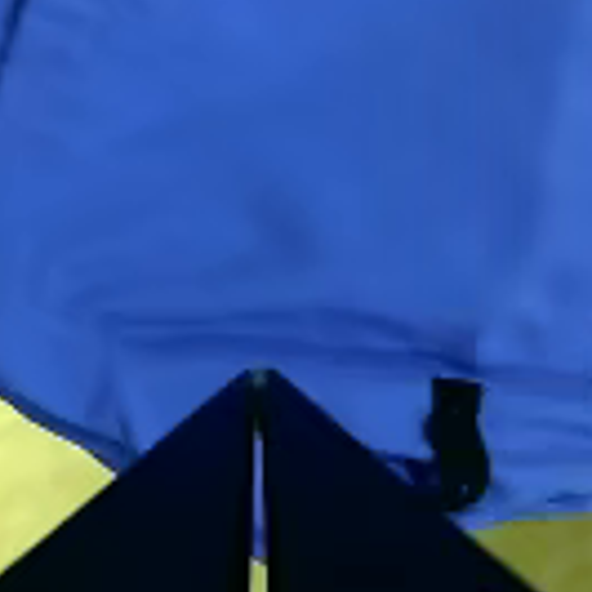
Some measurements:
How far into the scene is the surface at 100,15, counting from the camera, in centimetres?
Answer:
27.2 cm.
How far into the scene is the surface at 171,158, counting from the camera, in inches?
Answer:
11.2 in.
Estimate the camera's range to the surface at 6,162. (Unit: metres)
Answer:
0.266 m.
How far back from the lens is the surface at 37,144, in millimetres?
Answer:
269 mm.
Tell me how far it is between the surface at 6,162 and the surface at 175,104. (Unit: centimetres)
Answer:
4.8 cm.
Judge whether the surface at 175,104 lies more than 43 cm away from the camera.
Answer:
No.
